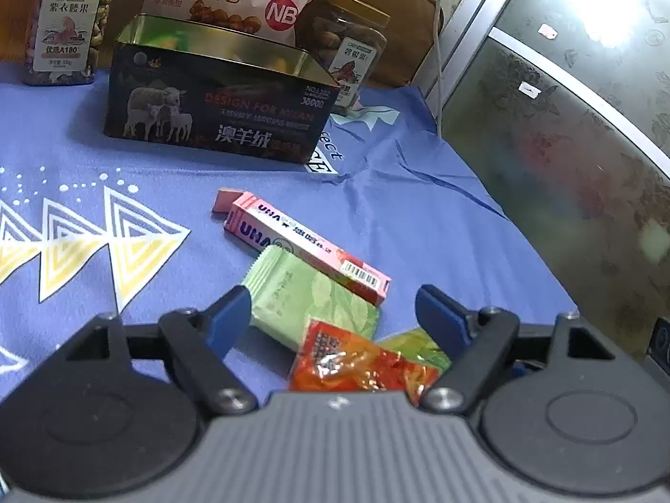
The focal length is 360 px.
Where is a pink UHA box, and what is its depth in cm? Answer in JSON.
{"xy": [310, 248], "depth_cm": 23.1}
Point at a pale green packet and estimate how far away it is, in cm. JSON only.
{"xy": [310, 301], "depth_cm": 19.8}
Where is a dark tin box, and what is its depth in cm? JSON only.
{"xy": [218, 114], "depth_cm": 28.6}
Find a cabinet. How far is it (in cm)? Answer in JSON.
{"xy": [593, 118], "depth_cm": 46.3}
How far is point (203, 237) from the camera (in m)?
0.223
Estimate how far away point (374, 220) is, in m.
0.315
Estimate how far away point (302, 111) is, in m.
0.315
